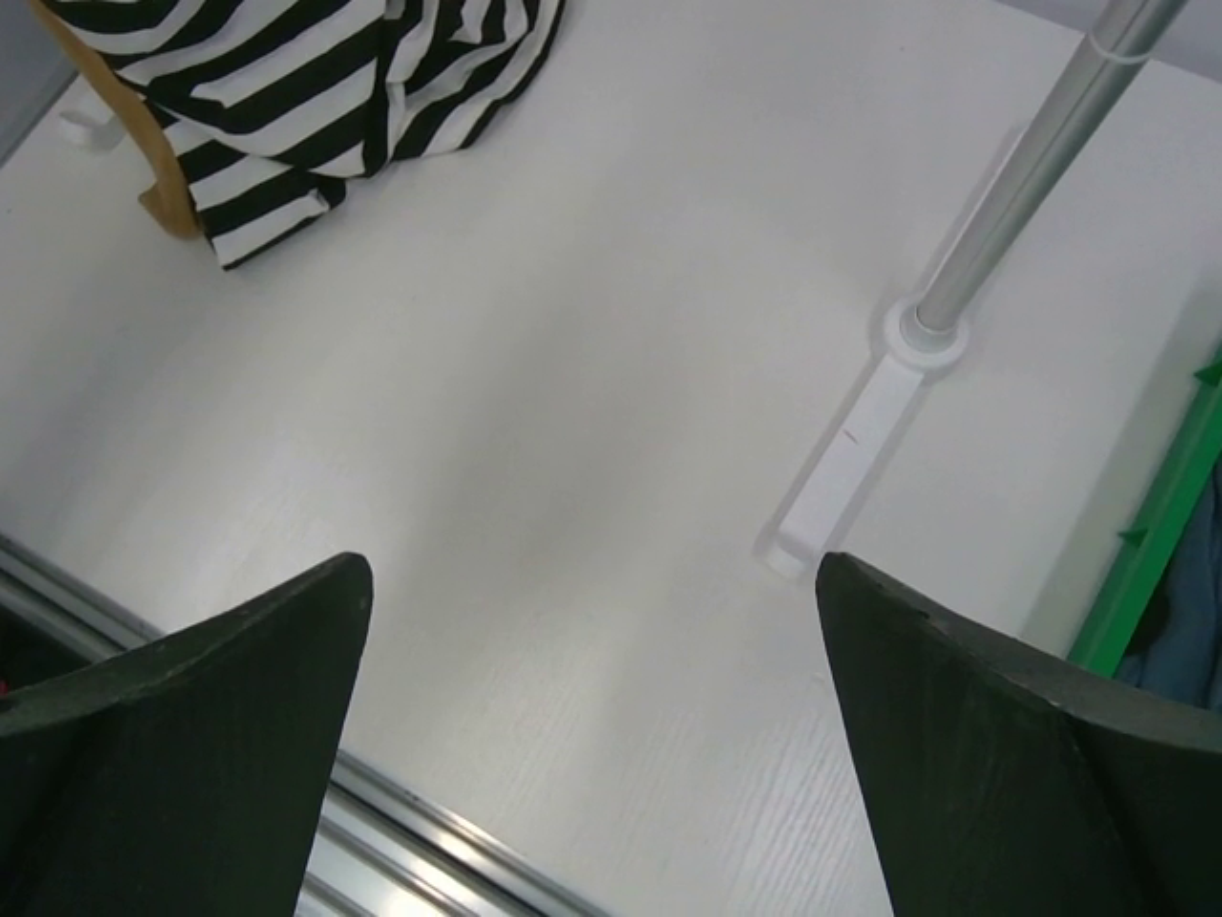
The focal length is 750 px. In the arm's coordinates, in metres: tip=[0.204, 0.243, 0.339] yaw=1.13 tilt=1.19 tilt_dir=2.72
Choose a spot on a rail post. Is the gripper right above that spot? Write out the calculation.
Rail post: pixel (1032, 170)
Going straight down, the gripper lands at: (624, 662)
Gap right in the image ≈ 0.184 m
Gap up in the image ≈ 0.196 m
Image right, in the arm's axes = (cos(yaw), sin(yaw)) = (cos(1.13), sin(1.13)) = (0.427, 0.904)
Image up, in the arm's axes = (-sin(yaw), cos(yaw)) = (-0.904, 0.427)
Move = gap right × image right + gap up × image up = 0.184 × (0.427, 0.904) + 0.196 × (-0.904, 0.427) = (-0.099, 0.250) m
Target = tip + move = (0.204, 0.243) + (-0.099, 0.250) = (0.105, 0.493) m
Length of the move = √((-0.099)² + 0.250²) = 0.269 m
Lined up (within 0.02 m)? 0.269 ≥ 0.02, so no
